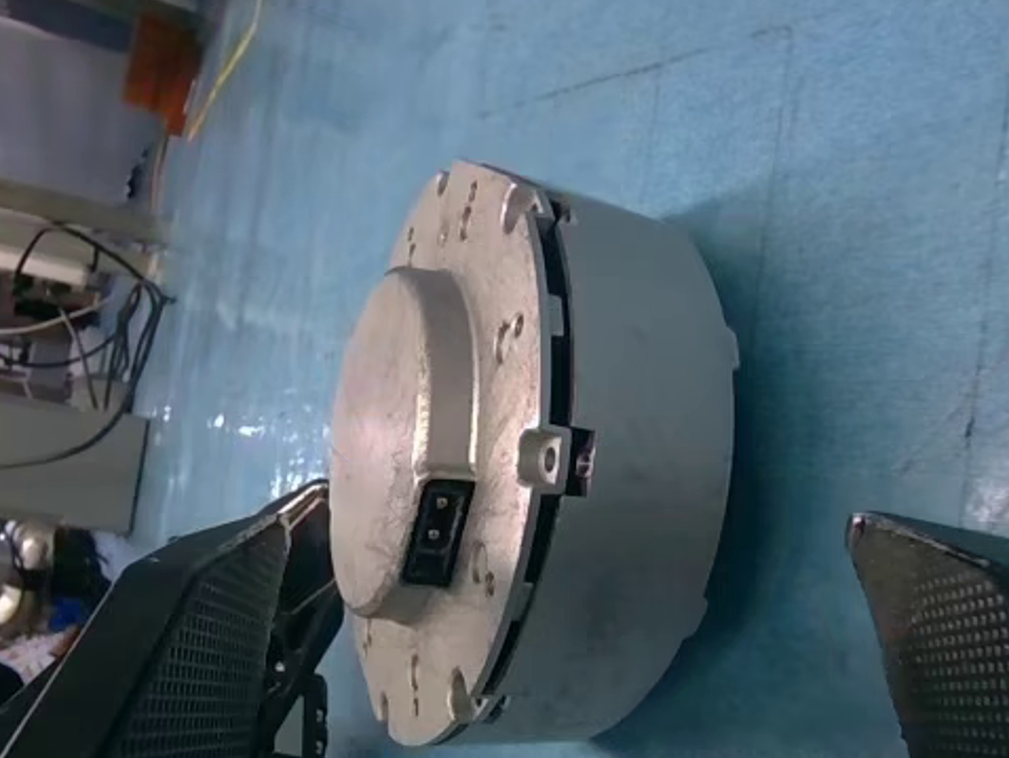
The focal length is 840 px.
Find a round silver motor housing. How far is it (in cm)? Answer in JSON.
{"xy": [530, 465], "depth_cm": 9.5}
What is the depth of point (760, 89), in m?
0.14
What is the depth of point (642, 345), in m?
0.10
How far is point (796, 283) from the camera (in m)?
0.12
